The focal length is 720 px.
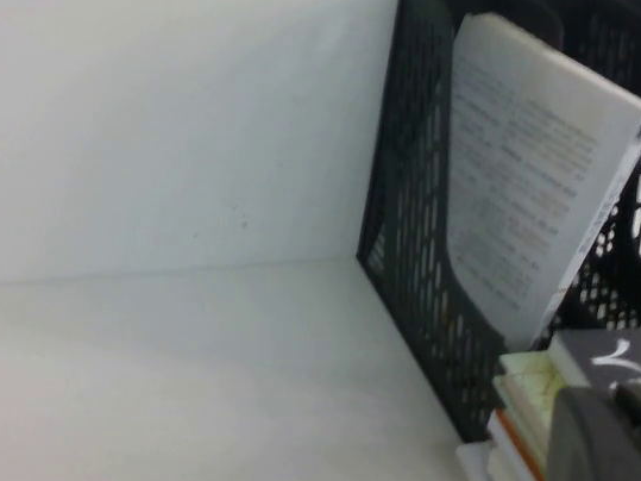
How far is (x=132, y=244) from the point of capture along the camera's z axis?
605mm

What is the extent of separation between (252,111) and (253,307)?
16.3 centimetres

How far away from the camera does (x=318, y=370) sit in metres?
0.55

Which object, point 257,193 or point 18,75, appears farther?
point 257,193

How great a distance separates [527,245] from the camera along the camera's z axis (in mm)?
517

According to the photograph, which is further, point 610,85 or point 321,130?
point 321,130

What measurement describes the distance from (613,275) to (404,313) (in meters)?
0.20

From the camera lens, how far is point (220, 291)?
0.62 meters

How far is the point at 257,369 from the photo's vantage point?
21.43 inches

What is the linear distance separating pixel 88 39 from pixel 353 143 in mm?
223

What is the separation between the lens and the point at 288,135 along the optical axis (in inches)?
23.00

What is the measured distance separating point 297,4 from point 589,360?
315 mm

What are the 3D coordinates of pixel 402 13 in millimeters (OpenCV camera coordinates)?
(62, -170, 546)

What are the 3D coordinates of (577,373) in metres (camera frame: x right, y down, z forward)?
(0.136, 0.070, 0.380)

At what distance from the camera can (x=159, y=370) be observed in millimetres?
530

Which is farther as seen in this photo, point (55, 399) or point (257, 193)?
point (257, 193)

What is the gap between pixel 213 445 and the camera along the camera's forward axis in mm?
479

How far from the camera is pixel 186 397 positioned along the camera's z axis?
1.677ft

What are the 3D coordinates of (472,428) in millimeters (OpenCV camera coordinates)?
(103, 127, 484)

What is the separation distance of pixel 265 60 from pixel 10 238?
244 mm

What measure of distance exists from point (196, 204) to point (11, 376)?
0.19m
